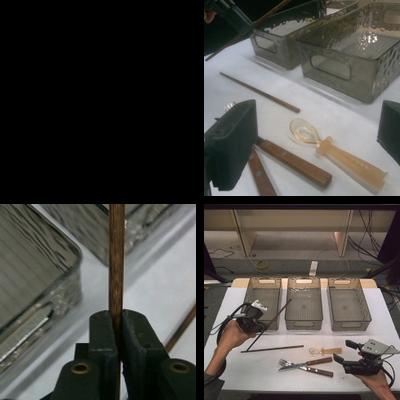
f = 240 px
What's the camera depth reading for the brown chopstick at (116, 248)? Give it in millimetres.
89 millimeters

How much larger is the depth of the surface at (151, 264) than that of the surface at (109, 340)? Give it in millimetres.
156 millimeters

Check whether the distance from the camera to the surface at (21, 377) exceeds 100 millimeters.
yes

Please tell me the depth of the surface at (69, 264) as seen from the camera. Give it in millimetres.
188 millimeters

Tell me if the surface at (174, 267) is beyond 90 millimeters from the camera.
yes

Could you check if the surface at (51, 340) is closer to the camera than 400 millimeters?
yes

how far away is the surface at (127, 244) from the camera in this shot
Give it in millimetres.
207 millimeters

